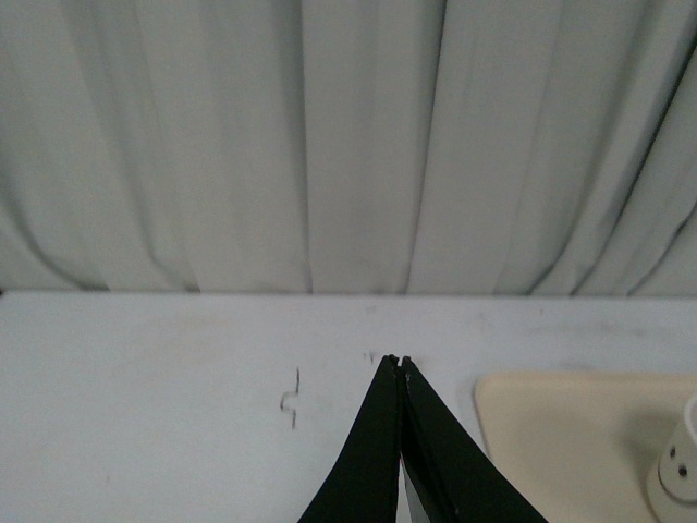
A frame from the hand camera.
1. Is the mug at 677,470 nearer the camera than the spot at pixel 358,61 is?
yep
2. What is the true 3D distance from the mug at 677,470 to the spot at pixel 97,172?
55.3 centimeters
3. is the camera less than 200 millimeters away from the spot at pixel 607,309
nope
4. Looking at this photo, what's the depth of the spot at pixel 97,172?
43.6 centimeters
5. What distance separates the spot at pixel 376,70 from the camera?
37.9 centimeters
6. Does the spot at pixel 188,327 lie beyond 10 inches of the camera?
yep
